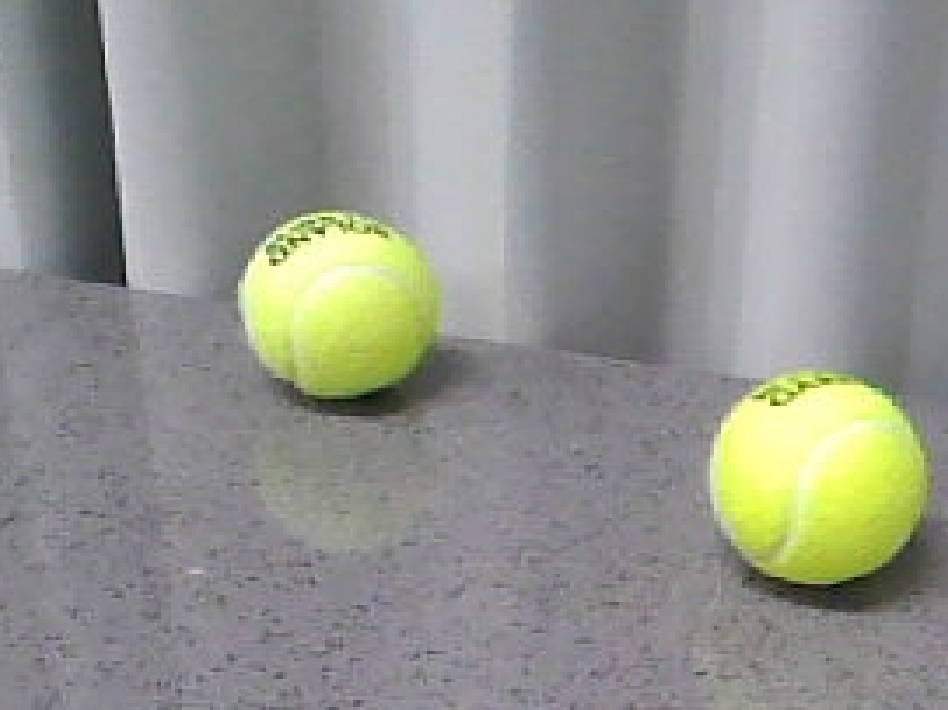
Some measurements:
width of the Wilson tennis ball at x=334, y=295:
0.069 metres
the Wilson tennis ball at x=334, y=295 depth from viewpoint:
0.598 metres
